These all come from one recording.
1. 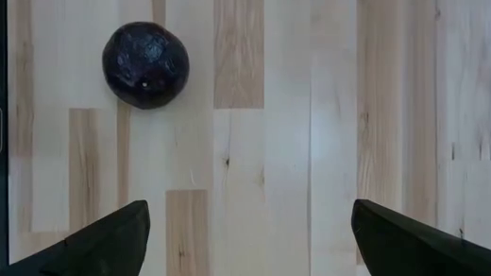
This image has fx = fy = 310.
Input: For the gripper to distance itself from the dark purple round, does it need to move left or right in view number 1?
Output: right
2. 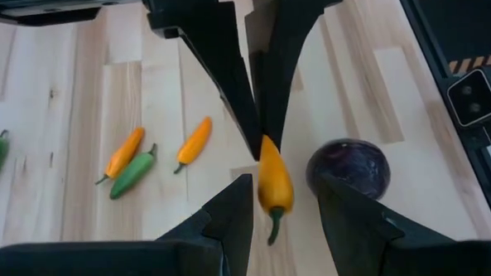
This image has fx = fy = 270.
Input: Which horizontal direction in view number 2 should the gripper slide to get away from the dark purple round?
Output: left
